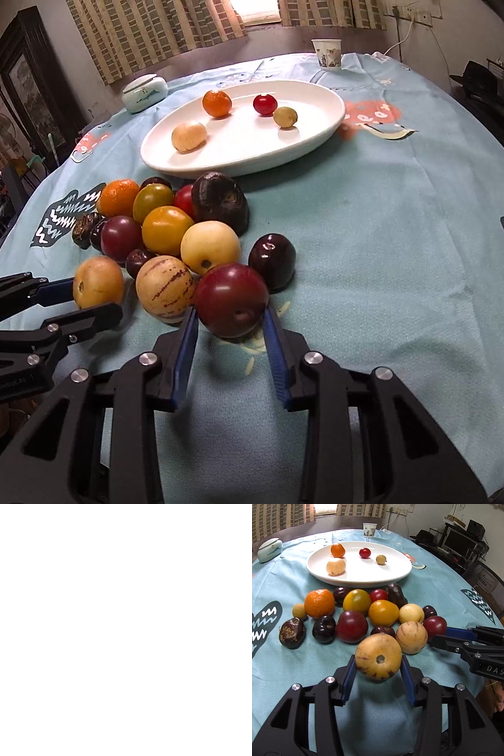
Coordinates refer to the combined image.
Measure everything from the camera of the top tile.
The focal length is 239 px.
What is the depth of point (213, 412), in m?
0.11
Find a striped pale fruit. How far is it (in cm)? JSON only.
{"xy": [165, 289], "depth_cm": 12.6}
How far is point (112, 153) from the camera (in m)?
0.39
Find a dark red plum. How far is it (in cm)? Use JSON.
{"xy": [231, 298], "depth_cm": 11.1}
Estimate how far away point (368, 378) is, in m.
0.07
